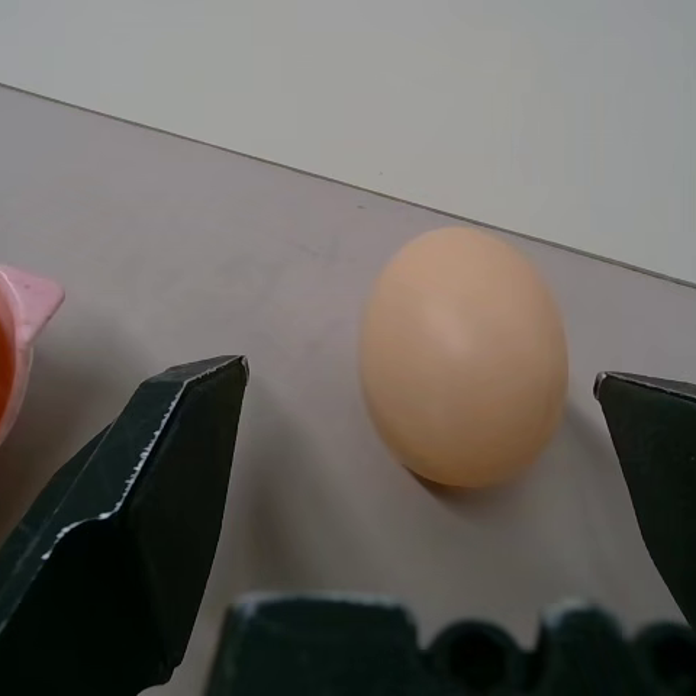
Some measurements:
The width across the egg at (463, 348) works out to 4.0 centimetres.
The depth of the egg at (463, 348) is 9.7 centimetres.
